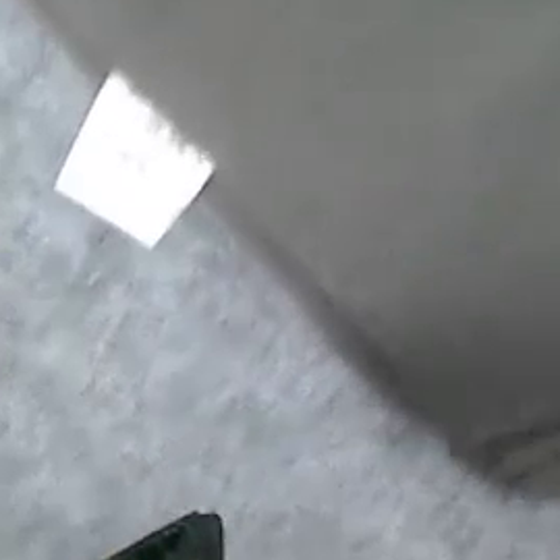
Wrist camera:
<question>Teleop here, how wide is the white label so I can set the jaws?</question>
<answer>1.9 cm</answer>
